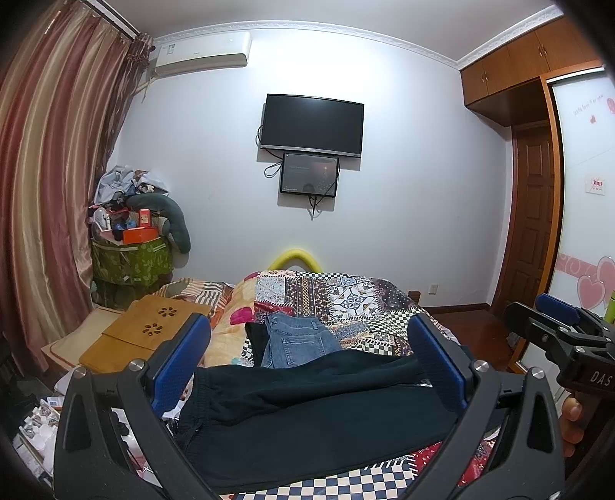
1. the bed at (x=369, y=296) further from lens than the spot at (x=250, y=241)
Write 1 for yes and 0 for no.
0
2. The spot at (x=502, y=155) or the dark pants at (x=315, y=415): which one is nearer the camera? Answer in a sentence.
In this photo, of the spot at (x=502, y=155) and the dark pants at (x=315, y=415), the one closer to the camera is the dark pants at (x=315, y=415).
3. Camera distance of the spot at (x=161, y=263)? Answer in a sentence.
Judging by eye, the spot at (x=161, y=263) is 4.8 ft from the camera.
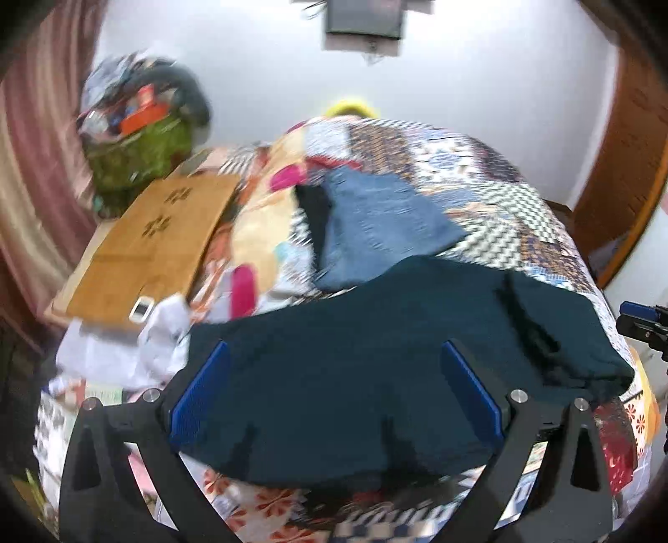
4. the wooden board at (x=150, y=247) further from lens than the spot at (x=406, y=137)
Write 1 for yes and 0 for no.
0
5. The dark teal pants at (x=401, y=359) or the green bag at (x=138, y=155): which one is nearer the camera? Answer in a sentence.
In this photo, of the dark teal pants at (x=401, y=359) and the green bag at (x=138, y=155), the one closer to the camera is the dark teal pants.
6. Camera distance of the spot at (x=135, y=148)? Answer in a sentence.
Judging by eye, the spot at (x=135, y=148) is 2.9 ft from the camera.
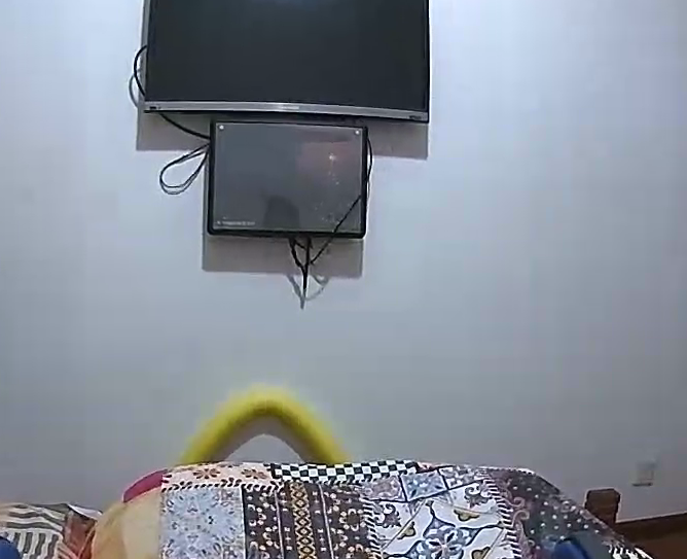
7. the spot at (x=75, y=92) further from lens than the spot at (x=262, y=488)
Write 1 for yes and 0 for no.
1
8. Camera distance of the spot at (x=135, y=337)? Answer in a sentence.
Judging by eye, the spot at (x=135, y=337) is 5.2 ft from the camera.
